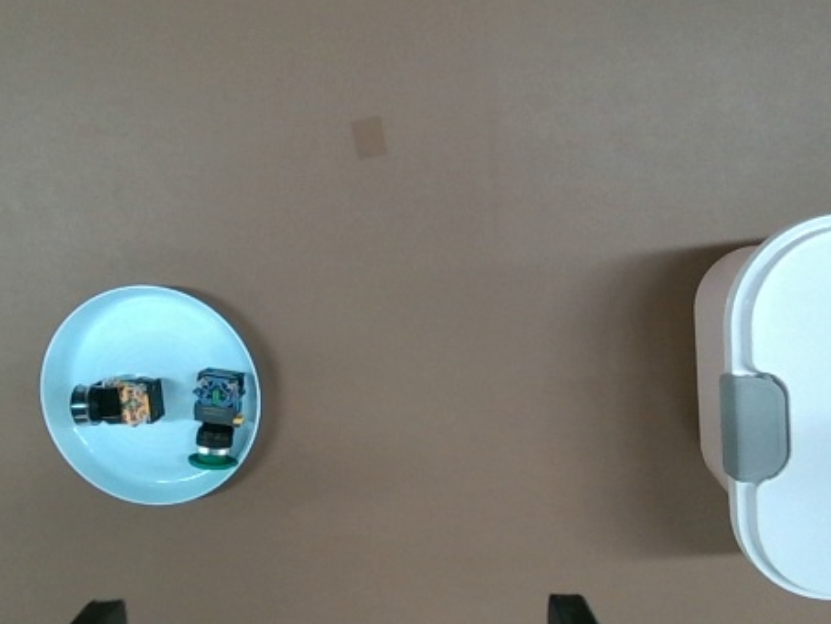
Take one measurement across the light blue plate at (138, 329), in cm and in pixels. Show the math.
True size ≈ 18.3 cm
Opposite edges: (150, 287), (150, 503)
Apparent size = 503 - 287 = 216 px
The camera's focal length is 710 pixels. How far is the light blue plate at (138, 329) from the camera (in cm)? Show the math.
Depth = focal length × true size / apparent size = 710 × 18.3 / 216 = 60.2 cm
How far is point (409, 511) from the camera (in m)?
0.60
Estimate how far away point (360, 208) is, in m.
0.56
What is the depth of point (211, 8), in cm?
54.7
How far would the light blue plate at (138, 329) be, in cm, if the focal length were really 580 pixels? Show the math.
Depth = focal length × true size / apparent size = 580 × 18.3 / 216 = 49.1 cm
